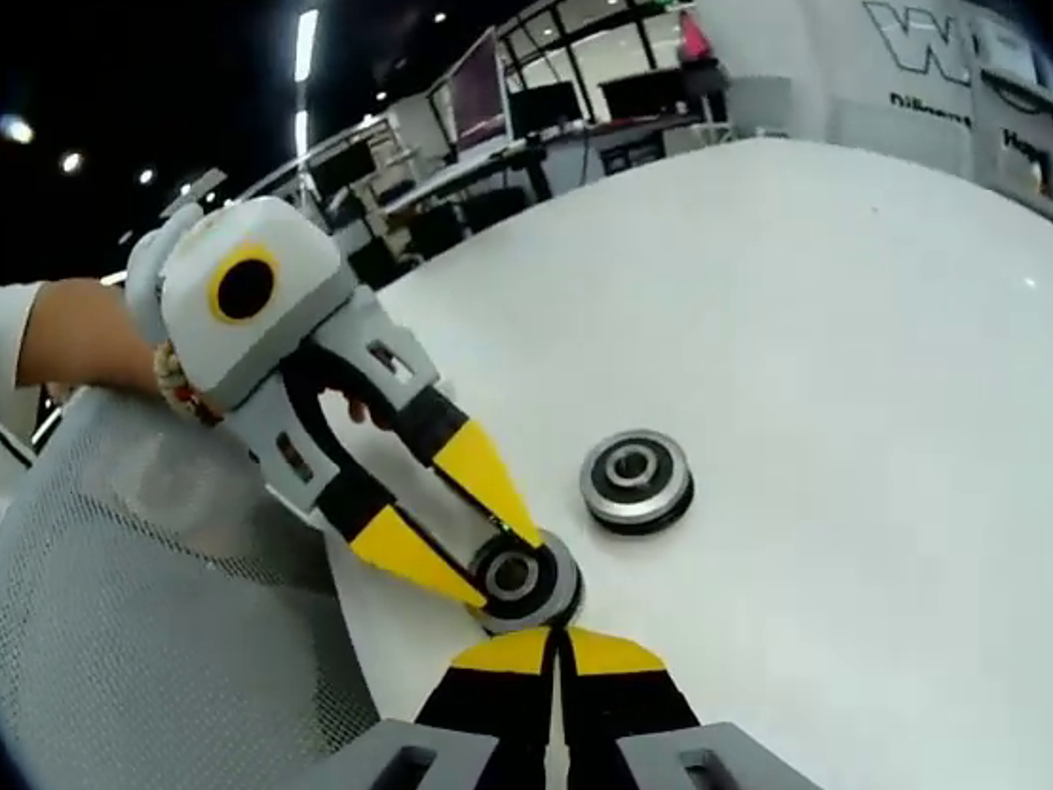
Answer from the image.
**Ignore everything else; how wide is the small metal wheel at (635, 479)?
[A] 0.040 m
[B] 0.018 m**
[A]

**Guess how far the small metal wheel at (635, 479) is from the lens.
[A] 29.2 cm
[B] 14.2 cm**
[B]

